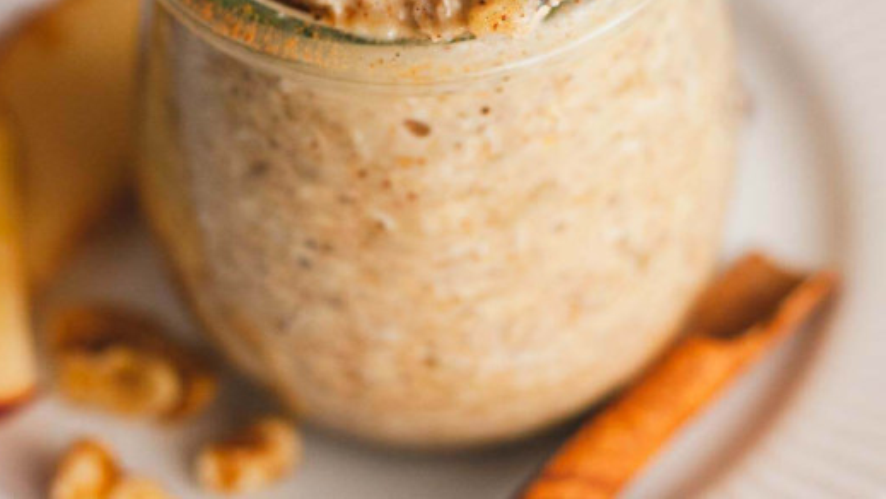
Taking its longest dimension, the chopped walnut at (127, 364) measures about 1 in.
The chopped walnut at (127, 364) lies at a distance from the glass jar at (432, 178) of about 3 in.
The chopped walnut at (127, 364) has a depth from the camera of 11 in.
The camera is separated from the glass jar by 9 in.
